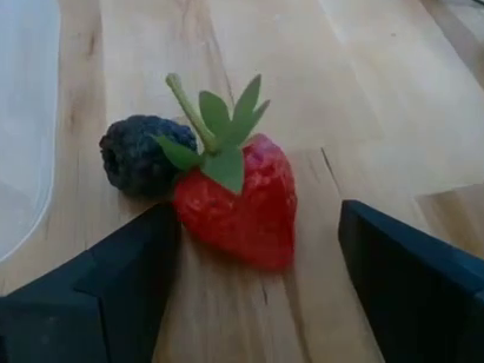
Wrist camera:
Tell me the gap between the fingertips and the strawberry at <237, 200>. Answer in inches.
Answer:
About 0.7 inches from the strawberry at <237, 200>.
